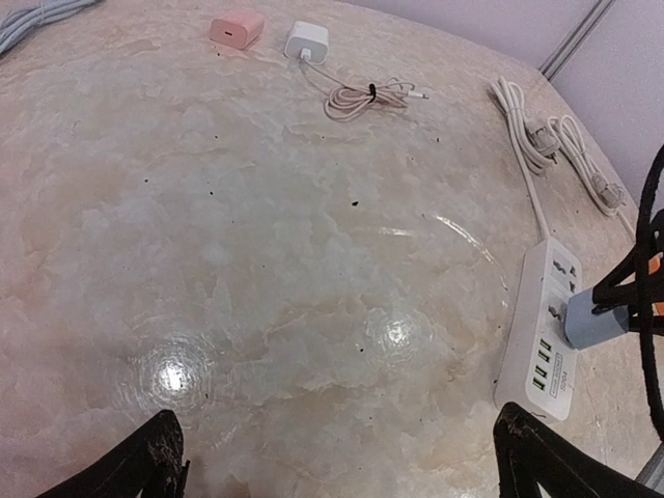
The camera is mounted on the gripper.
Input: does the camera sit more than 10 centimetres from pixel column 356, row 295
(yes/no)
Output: Yes.
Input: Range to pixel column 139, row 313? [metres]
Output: Pixel column 139, row 313 appears at a camera distance of 0.17 metres.
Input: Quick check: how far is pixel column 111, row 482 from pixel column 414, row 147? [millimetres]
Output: The segment joining pixel column 111, row 482 and pixel column 414, row 147 has a length of 327 millimetres.
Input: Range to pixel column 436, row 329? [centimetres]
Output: The distance from the camera to pixel column 436, row 329 is 23 centimetres.
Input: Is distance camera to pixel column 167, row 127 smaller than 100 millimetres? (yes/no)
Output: No.
